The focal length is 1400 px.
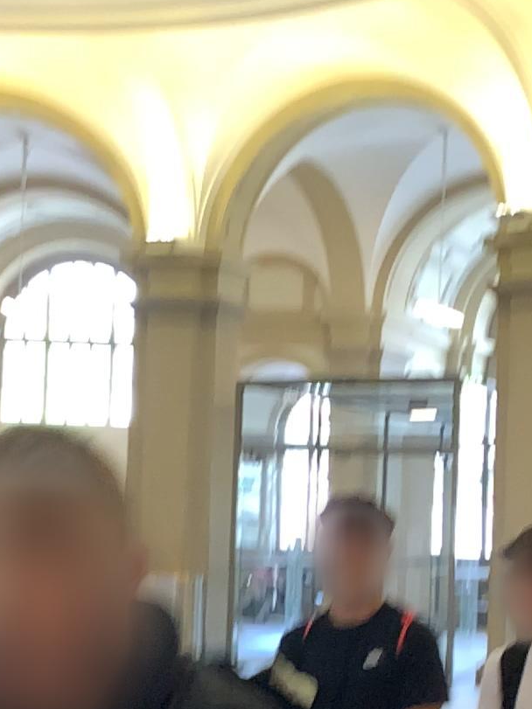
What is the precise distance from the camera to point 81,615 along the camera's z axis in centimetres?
128

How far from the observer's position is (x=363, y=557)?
3.47 metres

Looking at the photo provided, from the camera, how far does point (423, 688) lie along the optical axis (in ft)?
11.1

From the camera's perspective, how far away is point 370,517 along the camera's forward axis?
351cm
